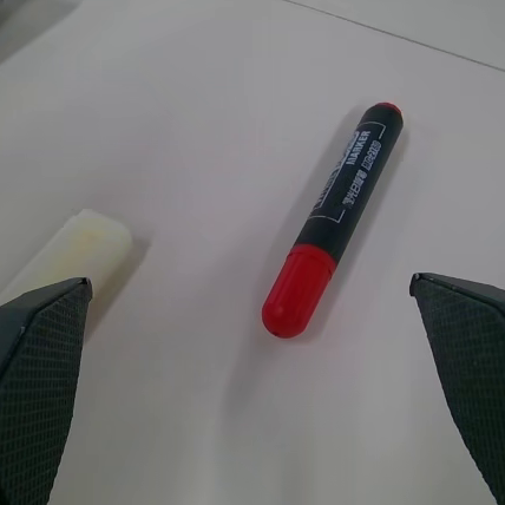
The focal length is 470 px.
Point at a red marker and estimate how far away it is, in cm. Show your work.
Location: (315, 254)
Endpoints: (312, 209), (353, 230)
Size in pixels = √((353 - 312)² + (230 - 209)²) = 46 px
Actual size ≈ 1.8 cm
Distance from the camera = focal length × actual size / size in pixels = 470 × 1.8 / 46 = 18.4 cm
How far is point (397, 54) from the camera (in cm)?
26.3
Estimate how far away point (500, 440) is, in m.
0.072
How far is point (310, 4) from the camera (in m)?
0.296
